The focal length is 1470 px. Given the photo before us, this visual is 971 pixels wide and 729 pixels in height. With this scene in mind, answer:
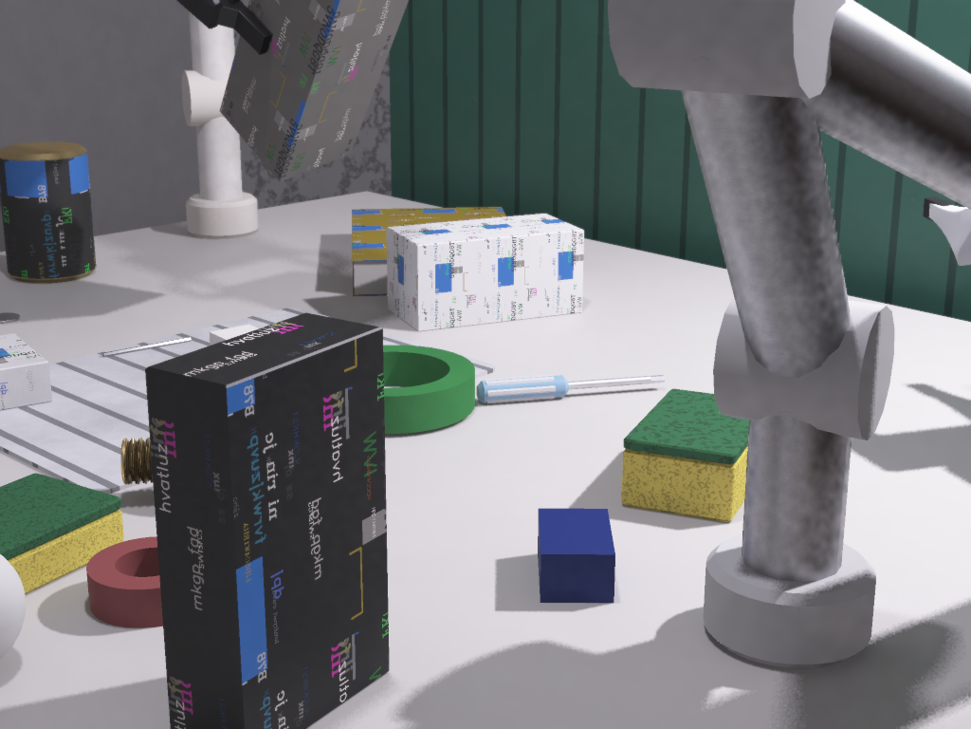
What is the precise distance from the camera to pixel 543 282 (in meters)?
1.144

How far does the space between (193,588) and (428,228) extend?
638mm

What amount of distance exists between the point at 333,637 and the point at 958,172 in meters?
0.298

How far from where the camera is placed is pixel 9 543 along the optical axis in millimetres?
681

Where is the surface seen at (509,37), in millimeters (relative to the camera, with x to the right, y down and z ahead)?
(25, -334, 1504)

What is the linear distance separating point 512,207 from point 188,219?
0.342 meters

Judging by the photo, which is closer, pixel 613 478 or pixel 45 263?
pixel 613 478

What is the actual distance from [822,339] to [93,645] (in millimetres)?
338

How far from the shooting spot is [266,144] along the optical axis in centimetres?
107.1

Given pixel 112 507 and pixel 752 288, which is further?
pixel 112 507

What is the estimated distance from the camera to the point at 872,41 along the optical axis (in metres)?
0.491

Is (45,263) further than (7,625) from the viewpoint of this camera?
Yes

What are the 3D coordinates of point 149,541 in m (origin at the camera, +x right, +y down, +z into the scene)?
(-0.161, 0.084, 0.703)

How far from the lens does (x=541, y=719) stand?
58.8 centimetres

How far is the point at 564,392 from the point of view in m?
0.960

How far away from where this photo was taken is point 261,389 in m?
0.522

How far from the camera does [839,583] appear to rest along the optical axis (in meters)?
0.626
